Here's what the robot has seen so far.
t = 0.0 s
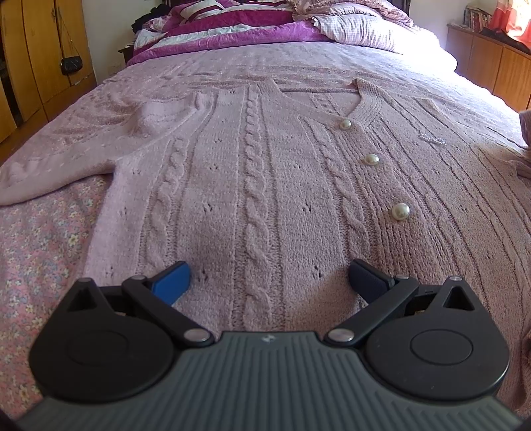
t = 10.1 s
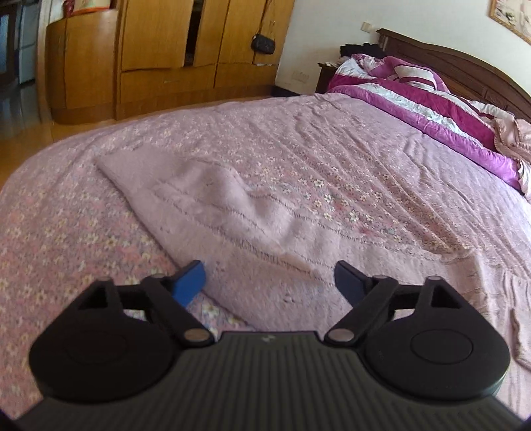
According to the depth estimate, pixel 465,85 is 122.8 cm from the camera.
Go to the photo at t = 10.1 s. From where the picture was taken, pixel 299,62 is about 206.4 cm away.
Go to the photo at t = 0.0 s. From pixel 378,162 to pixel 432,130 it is 14.8 cm.
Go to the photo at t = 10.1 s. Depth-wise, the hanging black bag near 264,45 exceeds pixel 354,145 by 135.5 cm.
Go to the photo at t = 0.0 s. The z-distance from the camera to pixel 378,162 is 21.6 cm.
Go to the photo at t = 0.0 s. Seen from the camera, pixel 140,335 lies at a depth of 5.4 cm.
